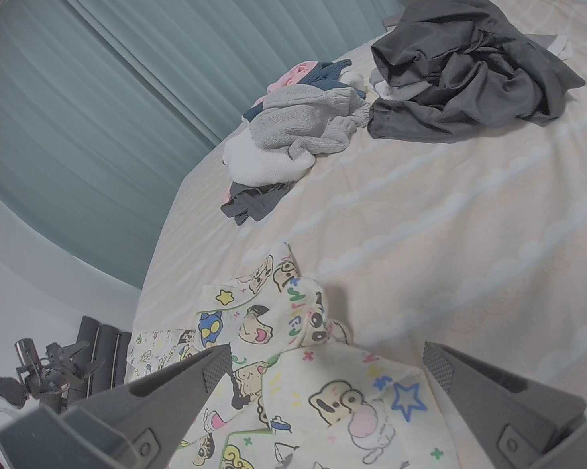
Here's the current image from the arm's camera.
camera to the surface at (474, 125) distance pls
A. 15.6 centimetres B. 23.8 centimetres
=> A
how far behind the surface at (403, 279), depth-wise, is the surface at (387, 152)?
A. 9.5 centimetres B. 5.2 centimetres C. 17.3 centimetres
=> A
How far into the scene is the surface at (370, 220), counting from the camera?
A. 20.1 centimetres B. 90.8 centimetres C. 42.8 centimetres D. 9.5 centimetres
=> A
